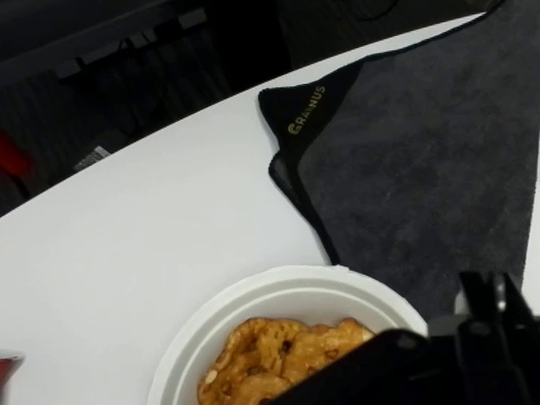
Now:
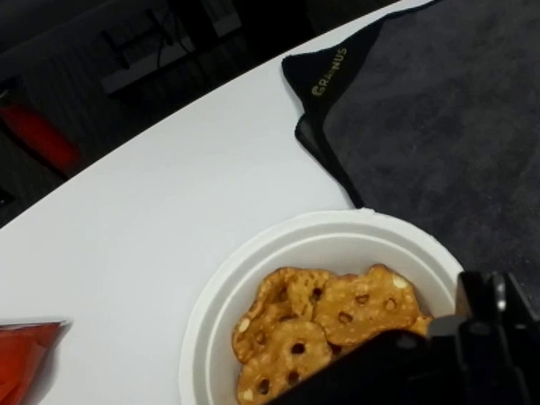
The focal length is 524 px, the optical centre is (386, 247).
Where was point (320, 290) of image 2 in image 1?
[289, 343]
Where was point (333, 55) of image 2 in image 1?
[311, 92]
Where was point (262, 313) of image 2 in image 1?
[230, 364]
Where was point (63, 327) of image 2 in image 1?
[14, 362]
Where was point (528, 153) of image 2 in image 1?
[497, 211]
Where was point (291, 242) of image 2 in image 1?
[263, 295]
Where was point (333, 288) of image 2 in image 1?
[303, 342]
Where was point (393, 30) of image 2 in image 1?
[372, 72]
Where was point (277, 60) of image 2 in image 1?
[253, 92]
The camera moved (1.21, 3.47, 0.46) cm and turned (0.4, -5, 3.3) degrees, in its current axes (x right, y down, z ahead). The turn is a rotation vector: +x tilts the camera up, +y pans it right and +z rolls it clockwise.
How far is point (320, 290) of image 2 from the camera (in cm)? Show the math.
Match in image 1: (289, 343)
Lens distortion: small
Corrected for the turn = (289, 343) rotated by (-0.4, 5, -3.3) degrees = (341, 350)
Parallax in y = 350 − 290 = 60 px
Pixels from centre = 350 − 247 = 103 px
Depth = (focal length × move down − pixels from centre × move ahead) ÷ parallax = (524 × 3.47 − 103 × 0.46) ÷ 60 = (1818.28 − 47.38) ÷ 60 = 1770.9 ÷ 60 = 29.5 cm
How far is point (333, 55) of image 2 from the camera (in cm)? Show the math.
Match in image 1: (311, 92)
Lens distortion: small
Corrected for the turn = (311, 92) rotated by (-0.4, 5, -3.3) degrees = (349, 101)
Parallax in y = 101 − 55 = 46 px
Pixels from centre = 101 − 247 = -146 px
Depth = (focal length × move down − pixels from centre × move ahead) ÷ parallax = (524 × 3.47 − (-146) × 0.46) ÷ 46 = (1818.28 − (-67.16)) ÷ 46 = 1885.44 ÷ 46 = 41.0 cm
